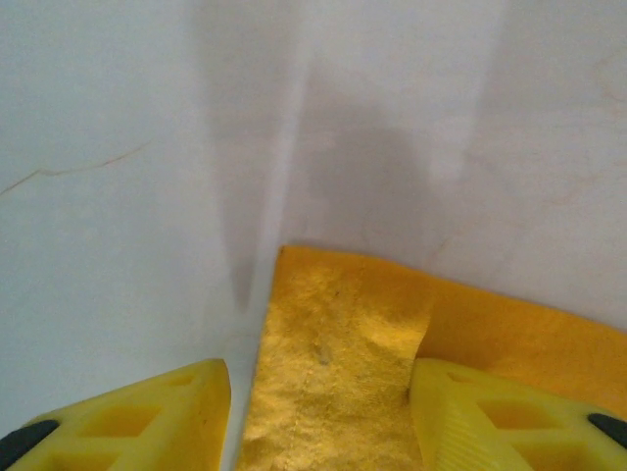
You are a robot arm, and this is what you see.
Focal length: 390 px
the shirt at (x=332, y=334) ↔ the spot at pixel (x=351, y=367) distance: 0.4 inches
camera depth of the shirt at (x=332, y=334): 3.7 inches
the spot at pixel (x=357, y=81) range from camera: 3.4 inches
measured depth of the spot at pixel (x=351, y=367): 3.7 inches
